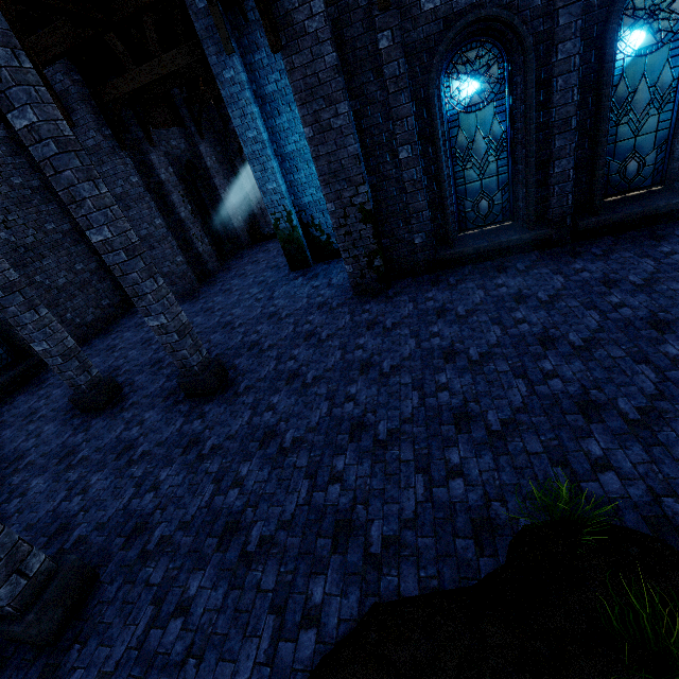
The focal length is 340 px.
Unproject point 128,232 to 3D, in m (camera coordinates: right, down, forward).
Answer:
(-3.54, -1.79, 5.70)

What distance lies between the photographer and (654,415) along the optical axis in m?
3.91

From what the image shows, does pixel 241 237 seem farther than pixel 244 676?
Yes

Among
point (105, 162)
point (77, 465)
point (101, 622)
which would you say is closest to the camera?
point (101, 622)

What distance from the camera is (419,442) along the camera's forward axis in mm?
4543

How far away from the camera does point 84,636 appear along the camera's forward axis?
12.2ft

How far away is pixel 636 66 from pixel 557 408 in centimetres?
702

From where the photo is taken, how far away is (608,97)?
6246 mm

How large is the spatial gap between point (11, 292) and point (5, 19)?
172 inches

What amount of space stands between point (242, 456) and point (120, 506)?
1964 millimetres

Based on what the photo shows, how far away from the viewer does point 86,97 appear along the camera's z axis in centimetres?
1058

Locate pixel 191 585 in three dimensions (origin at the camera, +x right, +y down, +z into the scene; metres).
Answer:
(-1.67, 2.78, 3.84)

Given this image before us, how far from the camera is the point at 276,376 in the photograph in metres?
6.93

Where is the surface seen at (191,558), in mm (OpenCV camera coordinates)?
(-1793, 2654, 4113)

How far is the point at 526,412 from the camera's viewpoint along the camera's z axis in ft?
14.6

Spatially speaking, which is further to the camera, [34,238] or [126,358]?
[34,238]

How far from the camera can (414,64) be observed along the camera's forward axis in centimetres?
661

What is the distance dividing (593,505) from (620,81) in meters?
8.05

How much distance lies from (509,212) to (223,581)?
9.01 meters

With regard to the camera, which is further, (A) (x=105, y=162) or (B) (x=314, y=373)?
(A) (x=105, y=162)

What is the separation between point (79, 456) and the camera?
6.60m

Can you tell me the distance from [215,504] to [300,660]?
2.24 m

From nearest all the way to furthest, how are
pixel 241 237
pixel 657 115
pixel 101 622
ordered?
pixel 101 622 < pixel 657 115 < pixel 241 237
